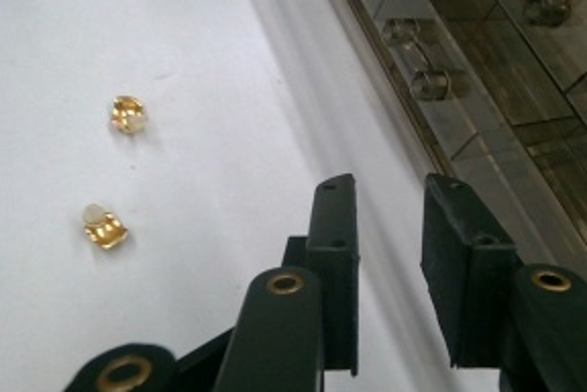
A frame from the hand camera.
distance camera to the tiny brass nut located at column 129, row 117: 0.16 metres
